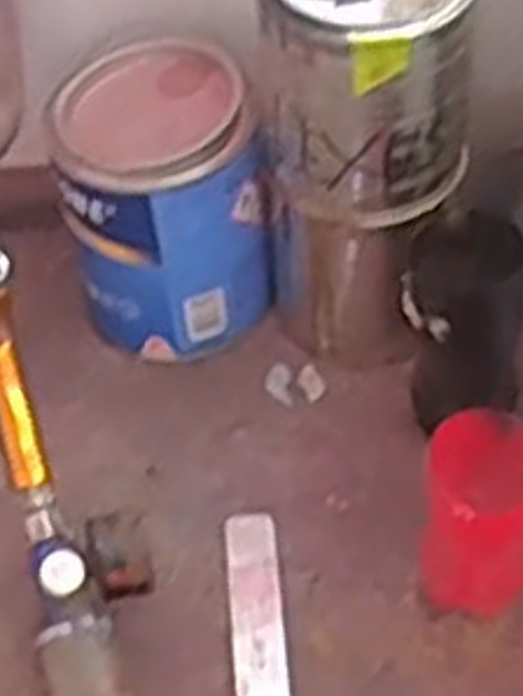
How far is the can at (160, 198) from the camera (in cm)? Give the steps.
Edges: (137, 39), (199, 357)
Real size ≈ 17.4 cm
Size in pixels = √((199 − 137)² + (357 − 39)²) = 324 px
Focal length ≈ 1450 px
Depth = focal length × real size / size in pixels = 1450 × 17.4 / 324 = 77.9 cm
